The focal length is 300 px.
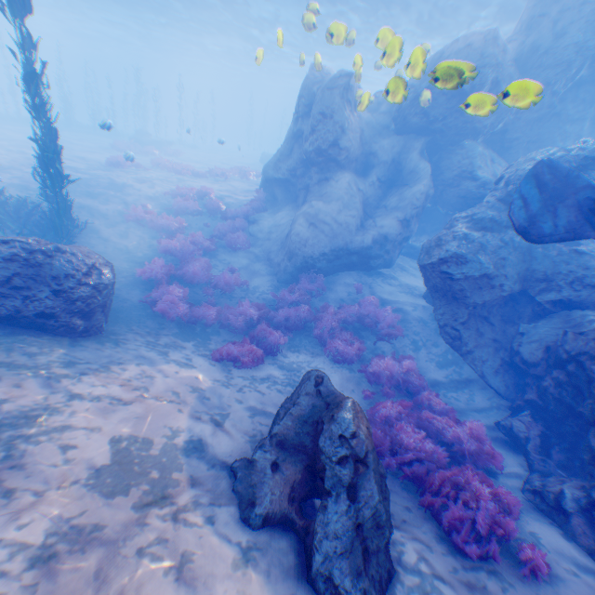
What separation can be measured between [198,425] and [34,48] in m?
10.8

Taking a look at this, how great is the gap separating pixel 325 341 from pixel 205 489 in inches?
259

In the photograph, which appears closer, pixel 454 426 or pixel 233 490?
pixel 233 490

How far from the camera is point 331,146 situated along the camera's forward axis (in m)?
12.3

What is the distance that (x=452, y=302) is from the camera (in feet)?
29.1

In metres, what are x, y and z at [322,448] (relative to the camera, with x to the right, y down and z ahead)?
(0.33, 2.00, 3.94)

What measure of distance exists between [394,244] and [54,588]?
42.8 feet

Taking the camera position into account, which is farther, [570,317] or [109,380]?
[570,317]

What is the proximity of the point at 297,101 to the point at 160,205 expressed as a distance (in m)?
8.71

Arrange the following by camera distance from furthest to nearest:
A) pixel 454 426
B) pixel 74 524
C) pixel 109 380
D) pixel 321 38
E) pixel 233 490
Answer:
pixel 321 38
pixel 454 426
pixel 109 380
pixel 233 490
pixel 74 524

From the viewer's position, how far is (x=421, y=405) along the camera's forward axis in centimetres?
755

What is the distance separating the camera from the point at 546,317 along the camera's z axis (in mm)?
8227

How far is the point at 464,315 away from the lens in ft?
28.6

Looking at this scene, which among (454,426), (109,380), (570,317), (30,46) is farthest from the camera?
(30,46)

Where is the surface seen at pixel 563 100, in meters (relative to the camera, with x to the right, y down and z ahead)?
(11.80, -8.71, 13.18)

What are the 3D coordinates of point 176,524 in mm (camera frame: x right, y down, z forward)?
(-1435, 2689, 3520)

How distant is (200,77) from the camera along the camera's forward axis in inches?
2958

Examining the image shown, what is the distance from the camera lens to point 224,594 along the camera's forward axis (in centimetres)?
294

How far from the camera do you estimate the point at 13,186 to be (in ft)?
44.1

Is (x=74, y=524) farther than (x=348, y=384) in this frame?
No

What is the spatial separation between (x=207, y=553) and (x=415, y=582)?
8.58 feet

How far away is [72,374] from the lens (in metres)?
5.45

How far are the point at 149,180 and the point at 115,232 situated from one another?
667 centimetres
